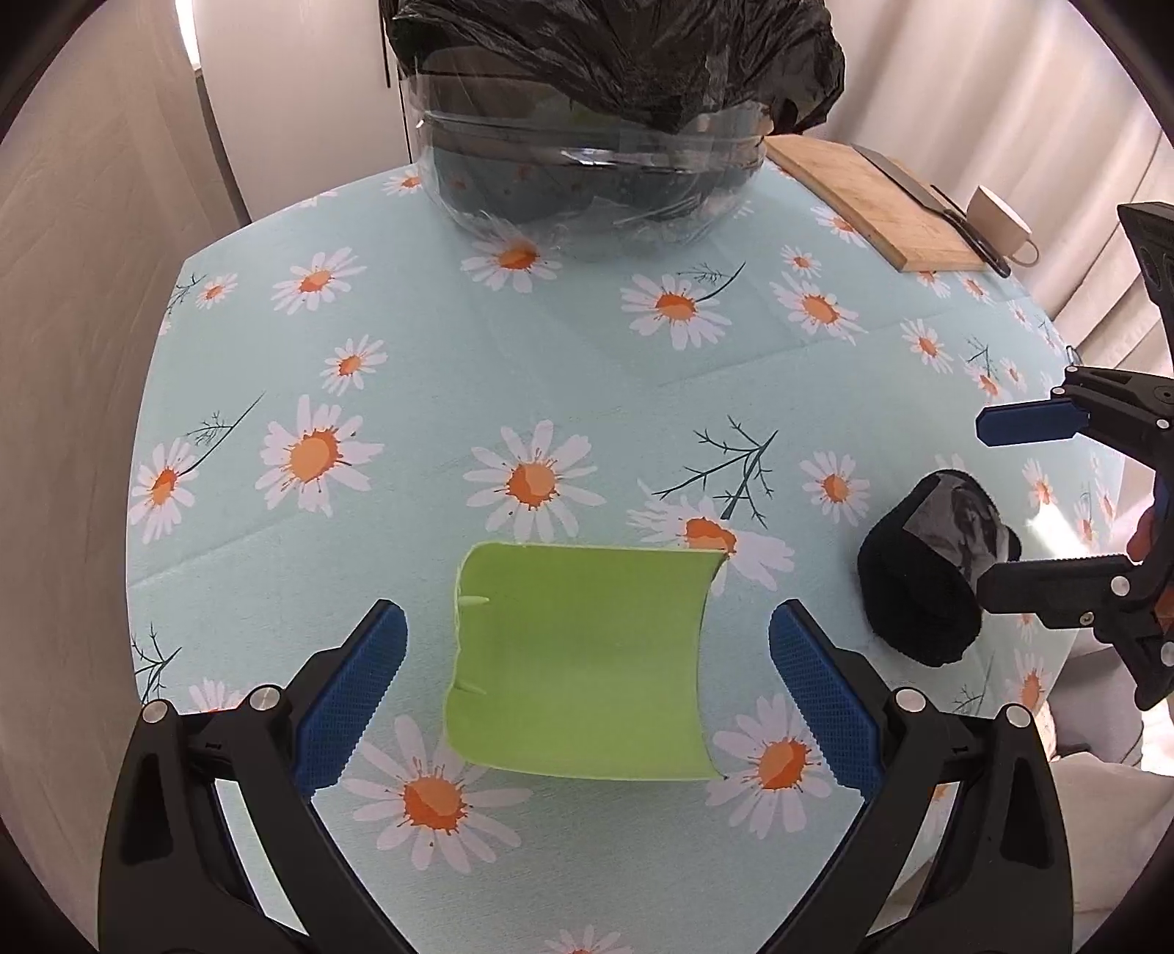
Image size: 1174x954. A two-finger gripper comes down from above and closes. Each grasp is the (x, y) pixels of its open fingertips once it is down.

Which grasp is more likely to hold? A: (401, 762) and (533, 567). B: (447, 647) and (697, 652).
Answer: B

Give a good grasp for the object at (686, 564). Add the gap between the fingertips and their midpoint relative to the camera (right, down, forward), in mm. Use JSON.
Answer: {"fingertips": [[443, 657], [698, 669]], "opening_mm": 90, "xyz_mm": [-5, 66, 146]}

